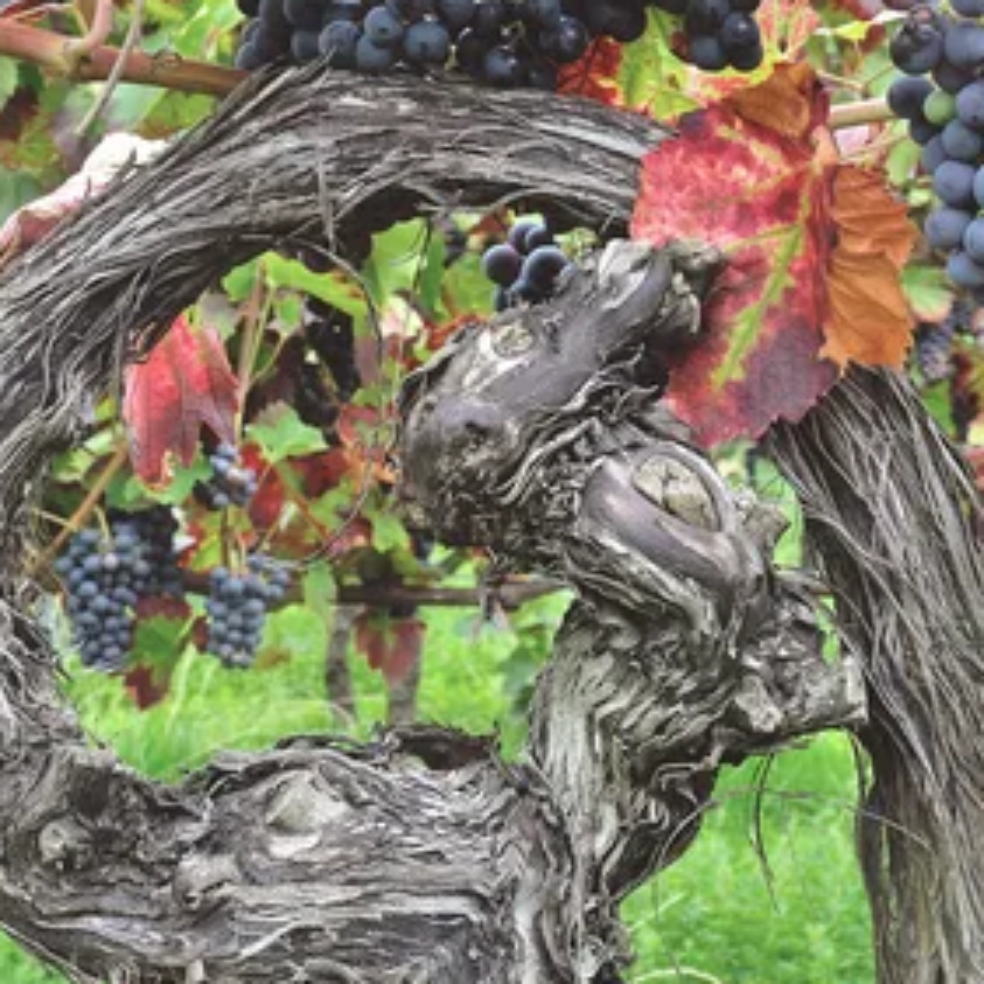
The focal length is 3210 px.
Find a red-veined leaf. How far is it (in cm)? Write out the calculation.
Pixel: (775, 253)
Endpoints: (765, 82), (789, 418)
Span in pixels = sqrt((789 - 765)^2 + (418 - 82)^2) = 337 px
Actual span: about 11.1 cm
Distance from the camera = focal length * actual span / span in pixels = 3210 * 11.1 / 337 = 105.7 cm
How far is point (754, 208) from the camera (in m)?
1.058
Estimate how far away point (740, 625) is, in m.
1.070
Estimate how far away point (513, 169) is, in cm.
109.0
